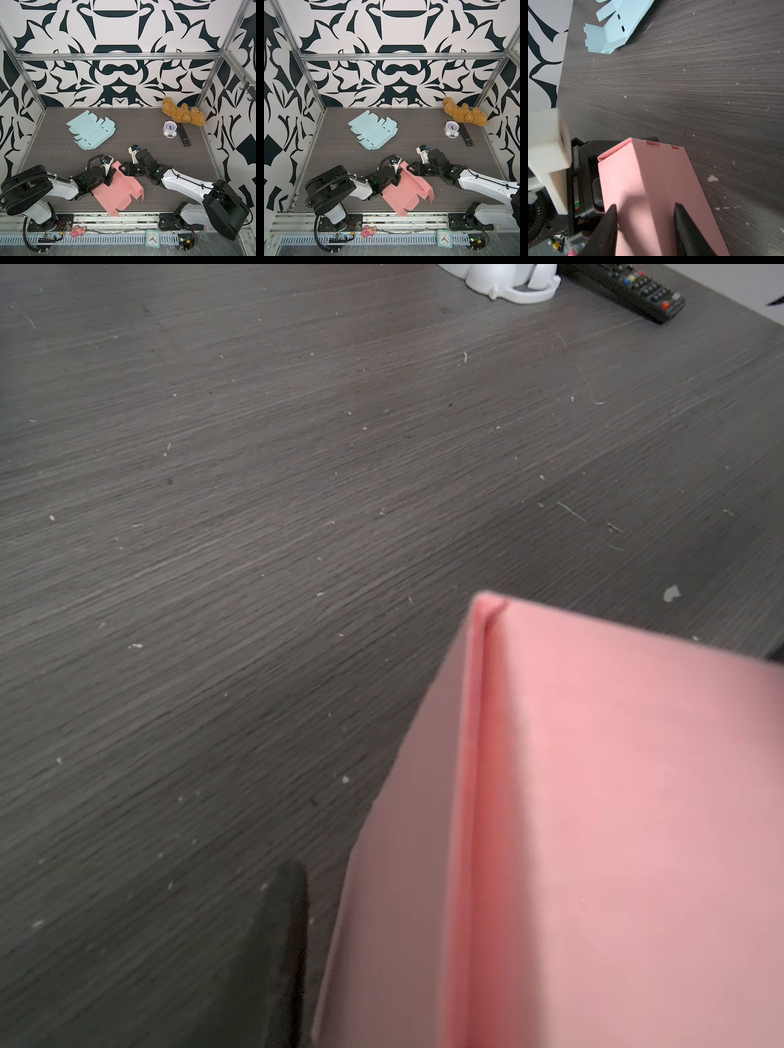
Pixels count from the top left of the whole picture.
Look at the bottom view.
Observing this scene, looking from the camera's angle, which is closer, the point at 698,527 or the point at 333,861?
the point at 333,861

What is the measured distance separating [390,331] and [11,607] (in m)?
0.278

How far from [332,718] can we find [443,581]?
0.252ft

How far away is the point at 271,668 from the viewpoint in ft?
0.493

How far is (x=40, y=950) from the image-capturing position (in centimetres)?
9.9

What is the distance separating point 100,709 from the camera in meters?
0.129

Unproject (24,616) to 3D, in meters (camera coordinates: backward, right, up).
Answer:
(-0.136, -0.127, 0.013)

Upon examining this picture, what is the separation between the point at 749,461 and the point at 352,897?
339 mm

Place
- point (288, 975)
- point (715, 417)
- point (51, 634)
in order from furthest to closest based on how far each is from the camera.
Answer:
point (715, 417), point (51, 634), point (288, 975)

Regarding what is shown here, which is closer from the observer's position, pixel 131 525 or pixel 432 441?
pixel 131 525

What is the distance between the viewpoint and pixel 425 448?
9.16 inches

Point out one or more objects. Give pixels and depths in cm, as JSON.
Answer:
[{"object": "pink wall", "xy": [686, 841], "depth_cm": 5.6}]

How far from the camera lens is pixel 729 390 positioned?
1.134ft

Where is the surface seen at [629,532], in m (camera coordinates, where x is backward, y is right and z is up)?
(-0.233, 0.116, 0.058)

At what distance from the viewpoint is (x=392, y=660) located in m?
0.163

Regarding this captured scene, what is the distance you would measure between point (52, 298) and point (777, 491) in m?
0.444

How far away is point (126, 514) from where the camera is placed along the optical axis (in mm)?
167

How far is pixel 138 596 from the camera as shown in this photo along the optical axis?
0.495 ft
